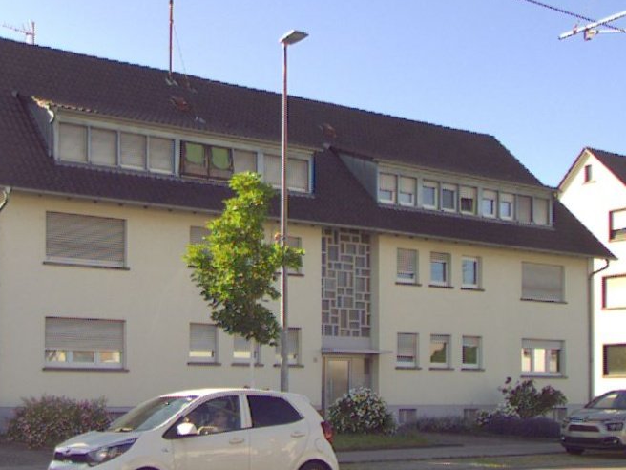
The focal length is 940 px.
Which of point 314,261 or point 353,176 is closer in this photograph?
point 314,261

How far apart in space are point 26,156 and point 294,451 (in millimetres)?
14833

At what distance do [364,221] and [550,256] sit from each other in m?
9.90

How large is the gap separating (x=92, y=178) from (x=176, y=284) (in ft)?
12.4

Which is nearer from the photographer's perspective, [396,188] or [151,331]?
[151,331]

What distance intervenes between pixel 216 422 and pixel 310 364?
708 inches

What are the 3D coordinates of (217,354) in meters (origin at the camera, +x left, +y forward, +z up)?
(2.75, 26.66, -3.26)

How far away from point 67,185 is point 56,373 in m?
4.63

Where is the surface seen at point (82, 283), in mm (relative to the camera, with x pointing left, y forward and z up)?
(6048, 24211, -1162)

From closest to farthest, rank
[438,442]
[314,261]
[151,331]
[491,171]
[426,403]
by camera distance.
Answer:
[438,442]
[151,331]
[314,261]
[426,403]
[491,171]

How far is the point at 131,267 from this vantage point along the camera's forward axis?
25182 mm

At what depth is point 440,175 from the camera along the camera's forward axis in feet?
111

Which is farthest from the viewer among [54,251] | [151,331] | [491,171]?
[491,171]

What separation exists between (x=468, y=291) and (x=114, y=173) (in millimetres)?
13960

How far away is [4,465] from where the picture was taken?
1553cm

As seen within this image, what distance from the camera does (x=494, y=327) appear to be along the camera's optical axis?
113 feet

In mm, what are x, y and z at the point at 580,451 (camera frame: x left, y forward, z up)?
(-5698, 21328, -4538)

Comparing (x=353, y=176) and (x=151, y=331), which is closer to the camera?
(x=151, y=331)

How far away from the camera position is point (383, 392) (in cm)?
3067

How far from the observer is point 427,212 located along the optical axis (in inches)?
1286

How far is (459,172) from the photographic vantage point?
34.1 metres

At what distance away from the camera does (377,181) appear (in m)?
31.9

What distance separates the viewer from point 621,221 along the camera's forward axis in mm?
46490
